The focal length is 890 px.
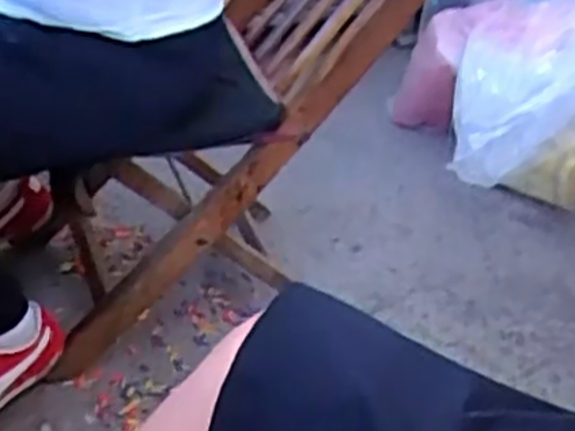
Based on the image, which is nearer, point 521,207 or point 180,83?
point 180,83

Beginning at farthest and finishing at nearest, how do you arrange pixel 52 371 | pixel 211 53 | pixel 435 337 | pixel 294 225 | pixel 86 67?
pixel 294 225 → pixel 435 337 → pixel 52 371 → pixel 211 53 → pixel 86 67

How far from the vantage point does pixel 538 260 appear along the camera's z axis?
4.874 feet

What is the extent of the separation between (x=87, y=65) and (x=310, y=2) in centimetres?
40.2

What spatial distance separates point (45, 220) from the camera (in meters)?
1.288

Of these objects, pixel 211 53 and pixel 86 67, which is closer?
pixel 86 67

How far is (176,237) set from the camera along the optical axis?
1121 mm

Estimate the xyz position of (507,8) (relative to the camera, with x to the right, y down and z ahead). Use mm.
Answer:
(410, -385, 1673)

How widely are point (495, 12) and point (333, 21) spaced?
2.135 feet

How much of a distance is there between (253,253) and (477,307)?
0.387 m

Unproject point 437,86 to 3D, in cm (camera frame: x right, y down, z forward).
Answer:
(27.7, -23.9, 166.0)

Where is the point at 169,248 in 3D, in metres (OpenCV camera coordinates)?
(-0.148, 0.041, 1.115)

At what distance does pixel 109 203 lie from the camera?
140.8 centimetres

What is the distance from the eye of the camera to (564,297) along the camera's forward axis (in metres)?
1.418

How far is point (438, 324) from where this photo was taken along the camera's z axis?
52.42 inches

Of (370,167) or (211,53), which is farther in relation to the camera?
(370,167)

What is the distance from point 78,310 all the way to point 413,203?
0.603 m

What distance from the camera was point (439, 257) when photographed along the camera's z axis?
4.755ft

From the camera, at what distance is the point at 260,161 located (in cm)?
107.0

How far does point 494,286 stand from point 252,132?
564mm

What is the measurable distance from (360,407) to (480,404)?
0.236ft

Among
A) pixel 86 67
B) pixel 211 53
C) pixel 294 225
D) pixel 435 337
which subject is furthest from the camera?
pixel 294 225

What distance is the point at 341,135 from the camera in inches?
63.80
